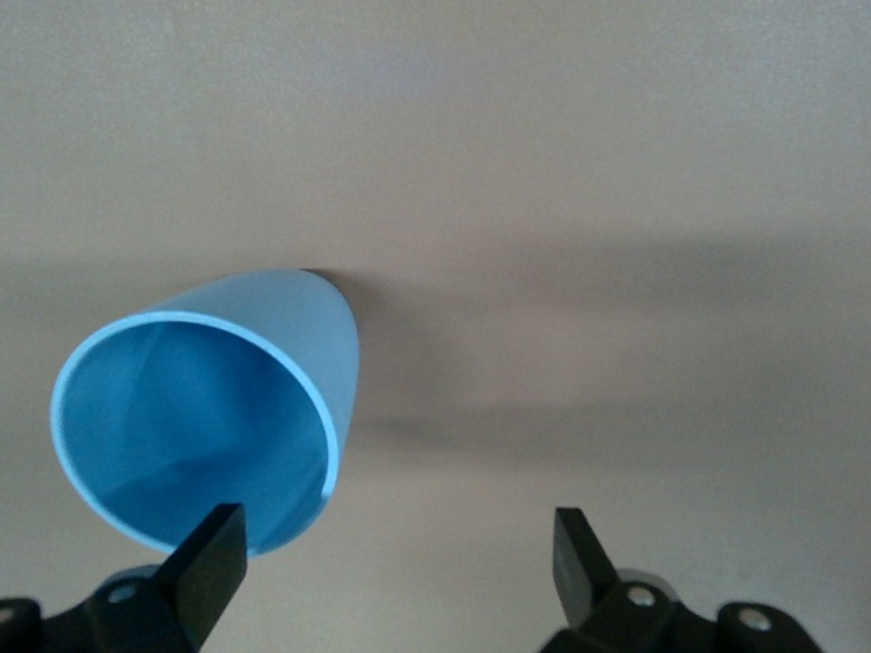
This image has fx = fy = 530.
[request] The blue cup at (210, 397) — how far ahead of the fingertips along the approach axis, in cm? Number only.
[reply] 4.8
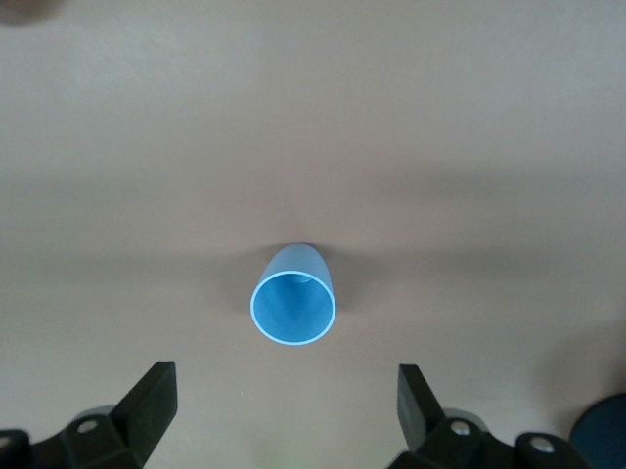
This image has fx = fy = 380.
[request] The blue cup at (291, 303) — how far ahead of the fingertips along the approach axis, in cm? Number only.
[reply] 24.5
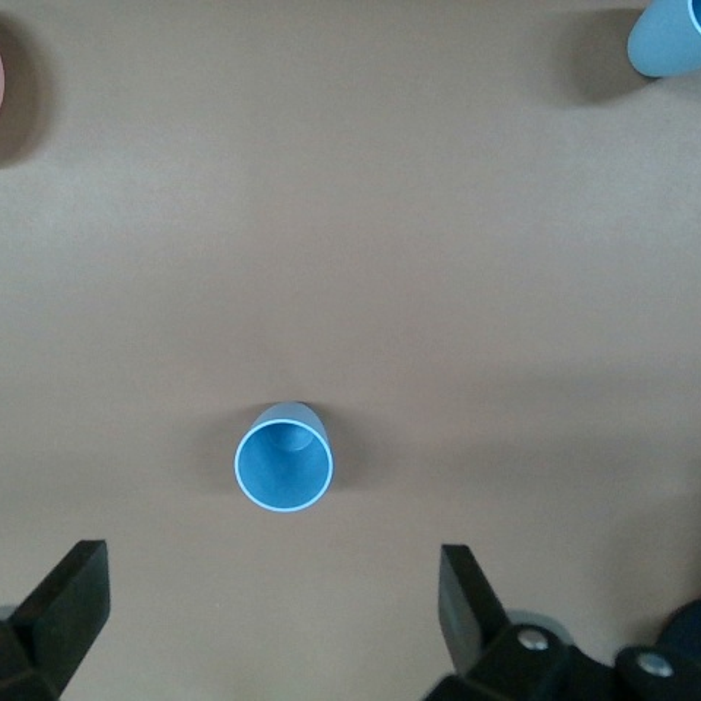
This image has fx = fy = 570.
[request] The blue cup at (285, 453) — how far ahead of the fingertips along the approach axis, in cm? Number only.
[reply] 37.5
